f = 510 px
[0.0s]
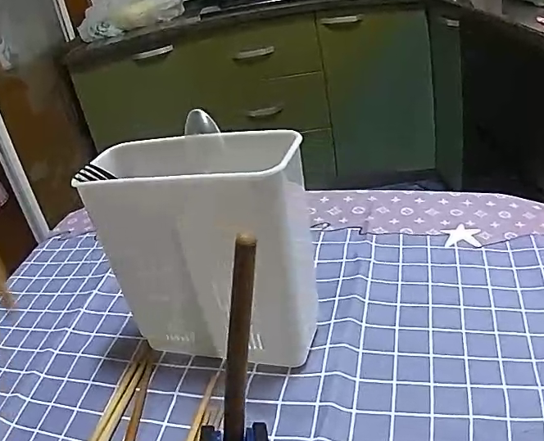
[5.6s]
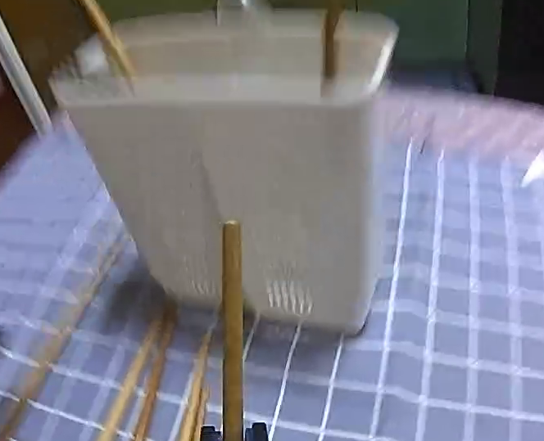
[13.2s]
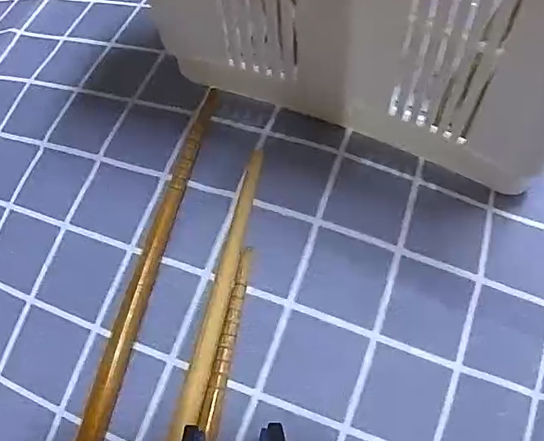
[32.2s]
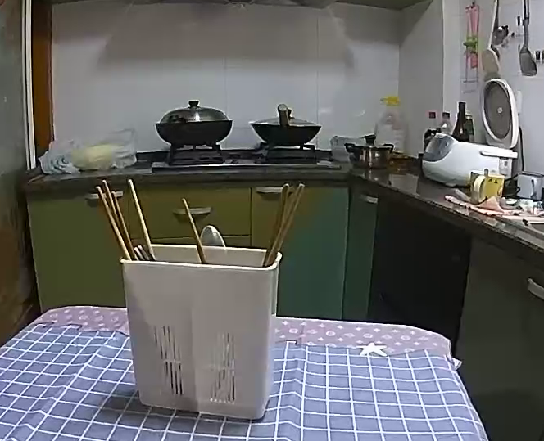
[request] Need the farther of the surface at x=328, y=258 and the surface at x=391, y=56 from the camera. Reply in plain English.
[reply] Probably the surface at x=391, y=56.
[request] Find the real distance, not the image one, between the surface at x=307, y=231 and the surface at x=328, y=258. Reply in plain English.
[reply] Roughly 5.8 in in a straight line.
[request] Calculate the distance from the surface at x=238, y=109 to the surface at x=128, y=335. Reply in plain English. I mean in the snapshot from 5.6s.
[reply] About 6.8 in apart.
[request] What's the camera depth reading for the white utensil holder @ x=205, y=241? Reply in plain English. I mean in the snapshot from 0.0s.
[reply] Estimated at 12.0 in.
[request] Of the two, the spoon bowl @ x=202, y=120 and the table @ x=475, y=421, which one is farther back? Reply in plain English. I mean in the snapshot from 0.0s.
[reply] The spoon bowl, it's more distant.
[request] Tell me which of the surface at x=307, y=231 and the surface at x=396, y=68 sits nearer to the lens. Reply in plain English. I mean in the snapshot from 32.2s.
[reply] the surface at x=307, y=231
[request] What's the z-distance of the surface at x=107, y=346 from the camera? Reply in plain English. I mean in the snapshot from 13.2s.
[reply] Estimated at 5.4 in.
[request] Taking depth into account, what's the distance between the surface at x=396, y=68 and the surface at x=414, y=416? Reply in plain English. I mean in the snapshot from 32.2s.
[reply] Roughly 93.0 in.
